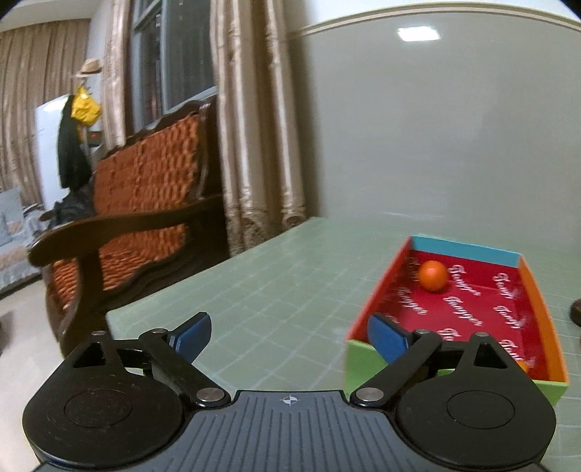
Q: Find the depth of pixel (179, 141).
(A) 0.162 m
(B) 0.277 m
(C) 0.804 m
(D) 0.471 m
A: (C)
Q: Find the depth of pixel (203, 96).
(A) 0.948 m
(B) 1.397 m
A: (A)
Q: Find the depth of pixel (363, 29).
(A) 0.846 m
(B) 0.484 m
(C) 0.277 m
(D) 0.159 m
A: (B)
Q: Find the depth of pixel (144, 142).
(A) 1.011 m
(B) 0.722 m
A: (A)
